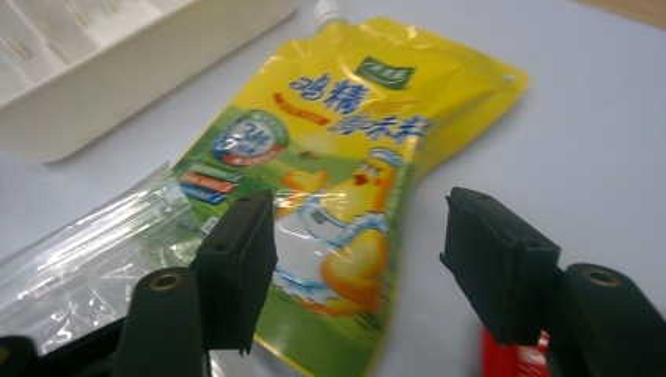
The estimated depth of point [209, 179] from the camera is 16.9 cm.
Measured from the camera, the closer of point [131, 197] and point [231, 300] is point [231, 300].
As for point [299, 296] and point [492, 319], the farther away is point [299, 296].
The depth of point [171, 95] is 23.1 cm.
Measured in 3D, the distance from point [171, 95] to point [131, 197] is 7.8 cm.
